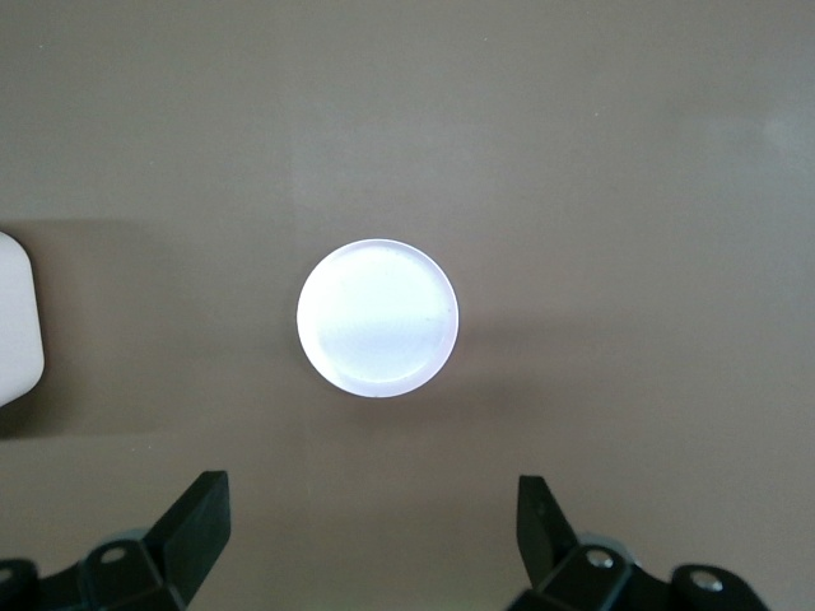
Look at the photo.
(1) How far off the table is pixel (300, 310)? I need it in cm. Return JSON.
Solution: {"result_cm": 1.8}
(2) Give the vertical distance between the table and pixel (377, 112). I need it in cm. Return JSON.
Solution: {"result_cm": 0.0}
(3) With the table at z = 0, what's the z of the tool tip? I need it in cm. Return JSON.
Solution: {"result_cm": 42.5}
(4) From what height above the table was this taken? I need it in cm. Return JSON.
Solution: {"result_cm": 57.9}
